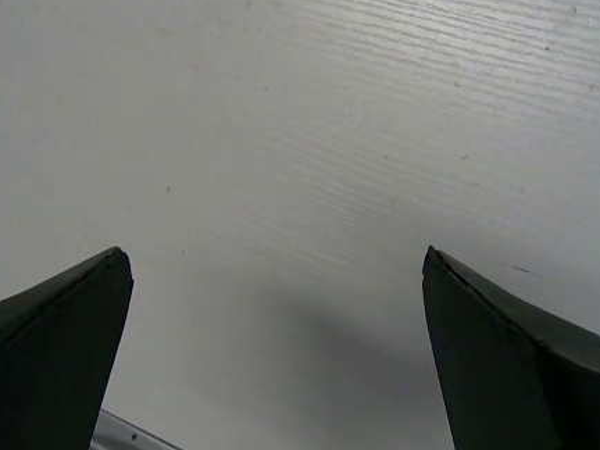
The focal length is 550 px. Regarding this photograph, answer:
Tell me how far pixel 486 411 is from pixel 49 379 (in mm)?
82

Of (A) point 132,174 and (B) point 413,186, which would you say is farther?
(A) point 132,174

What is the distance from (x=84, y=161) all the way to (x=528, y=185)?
221mm

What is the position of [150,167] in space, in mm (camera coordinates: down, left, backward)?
(-30, 77, -278)

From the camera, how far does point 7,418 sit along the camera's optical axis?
0.088 m

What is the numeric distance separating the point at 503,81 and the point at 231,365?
0.189 meters

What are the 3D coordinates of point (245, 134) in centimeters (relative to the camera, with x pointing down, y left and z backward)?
(-4.4, 2.6, -26.1)

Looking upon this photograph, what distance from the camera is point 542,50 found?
0.721 feet

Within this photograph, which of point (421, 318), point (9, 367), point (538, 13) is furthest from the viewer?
point (421, 318)

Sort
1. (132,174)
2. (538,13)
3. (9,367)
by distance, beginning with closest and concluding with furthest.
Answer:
(9,367), (538,13), (132,174)

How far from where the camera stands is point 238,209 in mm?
268

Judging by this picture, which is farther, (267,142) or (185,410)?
(185,410)

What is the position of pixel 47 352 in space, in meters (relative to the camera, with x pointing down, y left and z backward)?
(0.024, 0.047, -0.101)

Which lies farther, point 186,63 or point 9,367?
point 186,63

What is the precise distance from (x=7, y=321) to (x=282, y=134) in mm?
179

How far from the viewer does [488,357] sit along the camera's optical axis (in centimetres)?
10.1

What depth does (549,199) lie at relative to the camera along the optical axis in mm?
228

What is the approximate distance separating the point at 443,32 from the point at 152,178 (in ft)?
0.517

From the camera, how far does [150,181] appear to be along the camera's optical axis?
0.918 ft

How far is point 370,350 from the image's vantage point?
0.260m

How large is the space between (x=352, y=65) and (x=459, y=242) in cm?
9.2

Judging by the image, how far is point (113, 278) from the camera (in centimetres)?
13.5

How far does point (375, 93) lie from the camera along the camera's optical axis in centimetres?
24.1
